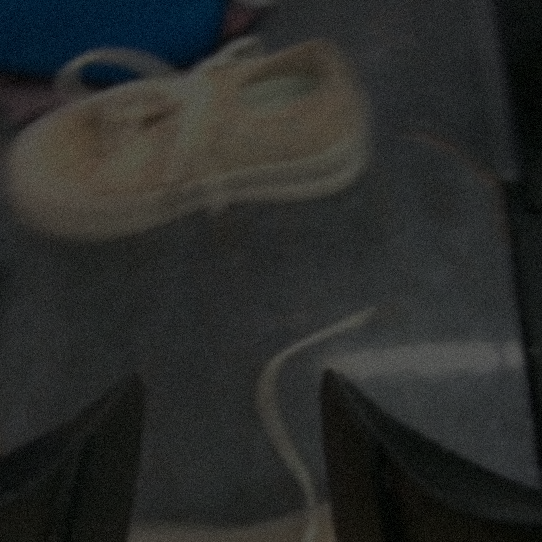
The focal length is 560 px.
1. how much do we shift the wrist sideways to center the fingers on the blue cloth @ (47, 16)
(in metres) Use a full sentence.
The lateral shift required before the jaws line up with the blue cloth @ (47, 16) is 0.134 m left.
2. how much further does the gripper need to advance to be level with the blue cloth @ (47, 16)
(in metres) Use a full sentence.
For the fingertips to be even with the blue cloth @ (47, 16), the arm must advance 0.338 m.
